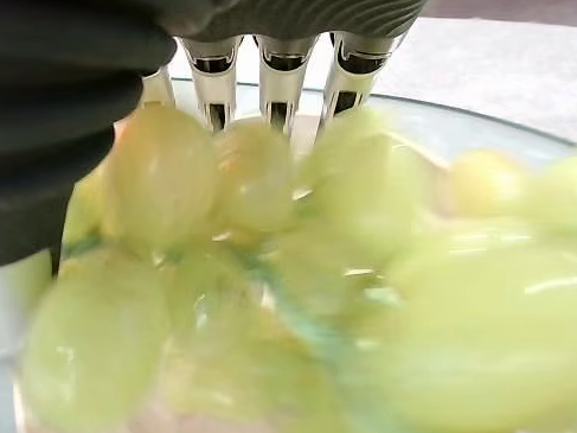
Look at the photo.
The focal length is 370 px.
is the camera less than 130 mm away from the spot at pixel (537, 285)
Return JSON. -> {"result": true}
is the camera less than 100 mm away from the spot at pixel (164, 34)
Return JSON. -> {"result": true}
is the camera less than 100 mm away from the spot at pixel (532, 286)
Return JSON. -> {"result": true}
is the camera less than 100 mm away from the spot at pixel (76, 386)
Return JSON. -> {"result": true}
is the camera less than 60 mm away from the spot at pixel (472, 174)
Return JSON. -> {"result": false}
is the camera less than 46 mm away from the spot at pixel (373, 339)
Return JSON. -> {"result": false}
